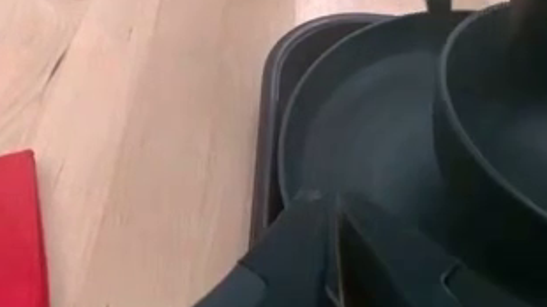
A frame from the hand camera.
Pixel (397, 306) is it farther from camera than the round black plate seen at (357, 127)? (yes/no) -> No.
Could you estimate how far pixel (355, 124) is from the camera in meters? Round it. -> 0.32 meters.
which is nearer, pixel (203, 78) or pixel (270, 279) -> Pixel (270, 279).
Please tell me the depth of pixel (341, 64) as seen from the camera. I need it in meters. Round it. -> 0.32 meters.
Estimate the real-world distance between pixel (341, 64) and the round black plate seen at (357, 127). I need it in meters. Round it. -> 0.04 meters.
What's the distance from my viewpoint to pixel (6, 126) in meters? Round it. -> 0.31 meters.
